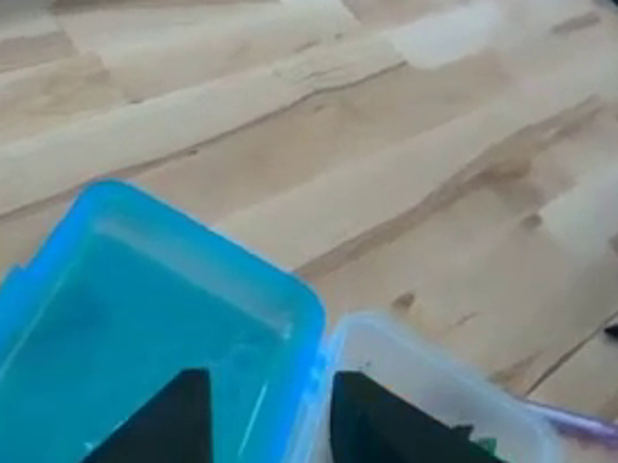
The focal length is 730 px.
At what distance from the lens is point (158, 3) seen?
498 mm

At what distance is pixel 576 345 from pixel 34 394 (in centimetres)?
31.5

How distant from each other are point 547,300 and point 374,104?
0.578 ft

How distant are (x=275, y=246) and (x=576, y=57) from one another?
39.2 cm

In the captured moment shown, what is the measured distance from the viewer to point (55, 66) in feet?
1.386

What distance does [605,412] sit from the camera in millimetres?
428

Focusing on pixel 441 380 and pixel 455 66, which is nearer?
pixel 441 380

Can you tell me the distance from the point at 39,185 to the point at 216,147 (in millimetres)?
114

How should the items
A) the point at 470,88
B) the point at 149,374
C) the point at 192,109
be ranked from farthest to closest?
1. the point at 470,88
2. the point at 192,109
3. the point at 149,374

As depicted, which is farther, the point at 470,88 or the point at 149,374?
the point at 470,88

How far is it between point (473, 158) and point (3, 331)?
34.8 centimetres

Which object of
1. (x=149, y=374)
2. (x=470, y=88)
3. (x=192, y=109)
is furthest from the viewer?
(x=470, y=88)

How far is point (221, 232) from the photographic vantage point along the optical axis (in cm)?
40.5

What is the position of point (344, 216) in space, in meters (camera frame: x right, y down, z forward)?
(0.020, -0.008, 0.451)

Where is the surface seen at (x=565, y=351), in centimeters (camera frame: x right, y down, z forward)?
(14.8, 7.2, 44.9)

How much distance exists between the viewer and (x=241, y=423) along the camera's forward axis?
1.142 ft

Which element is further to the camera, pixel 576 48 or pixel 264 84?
pixel 576 48

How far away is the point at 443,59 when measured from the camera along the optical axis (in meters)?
0.596

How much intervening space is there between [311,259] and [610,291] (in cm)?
21.0

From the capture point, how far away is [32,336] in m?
0.331

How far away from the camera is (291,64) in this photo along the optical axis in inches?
20.40

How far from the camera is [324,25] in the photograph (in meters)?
0.560

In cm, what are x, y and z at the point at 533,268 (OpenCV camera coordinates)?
(14.0, 2.5, 48.7)
